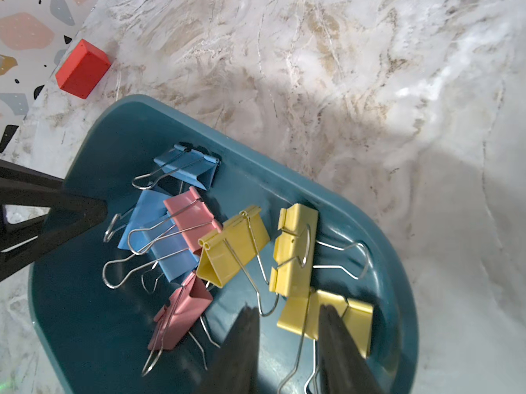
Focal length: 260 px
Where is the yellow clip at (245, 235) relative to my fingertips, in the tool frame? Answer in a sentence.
It's 2.9 cm to the left, 2.3 cm down and 7.1 cm forward.
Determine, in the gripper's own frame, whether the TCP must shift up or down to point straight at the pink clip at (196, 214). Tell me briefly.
Shift down.
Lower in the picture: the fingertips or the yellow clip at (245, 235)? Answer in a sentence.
The fingertips are lower in the picture.
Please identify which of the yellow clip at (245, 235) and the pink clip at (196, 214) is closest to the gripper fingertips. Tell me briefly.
That would be the yellow clip.
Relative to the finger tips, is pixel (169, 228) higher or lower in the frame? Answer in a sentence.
In the frame, pixel (169, 228) appears higher than the finger tips.
